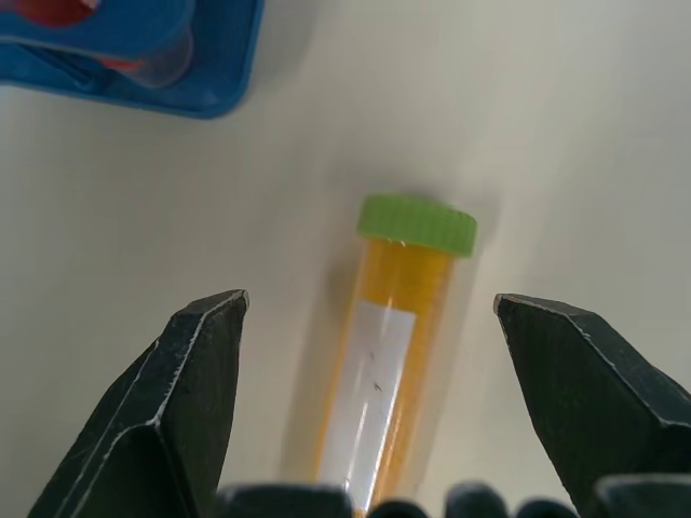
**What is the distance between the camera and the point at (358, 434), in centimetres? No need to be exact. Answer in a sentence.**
The camera sees the point at (358, 434) at a depth of 13 cm.

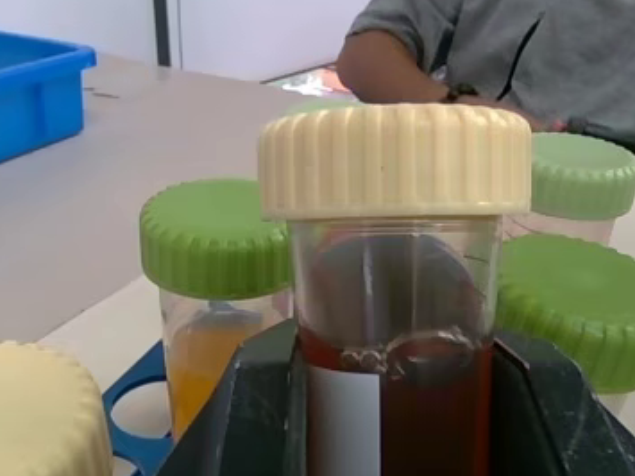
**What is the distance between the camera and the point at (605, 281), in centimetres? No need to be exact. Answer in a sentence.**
The camera sees the point at (605, 281) at a depth of 13 cm.

